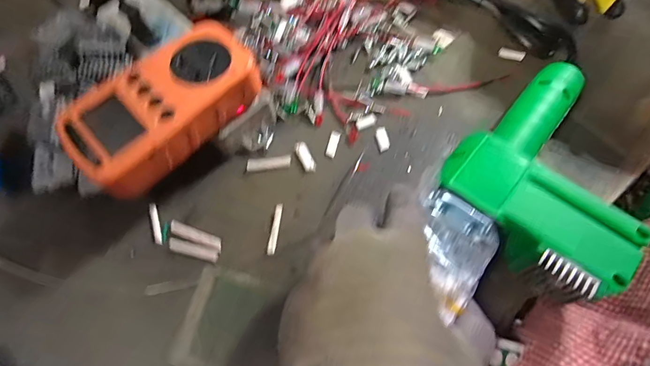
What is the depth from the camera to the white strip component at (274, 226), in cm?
26.8
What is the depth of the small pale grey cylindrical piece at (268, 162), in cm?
29.0
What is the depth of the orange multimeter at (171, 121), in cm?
25.2
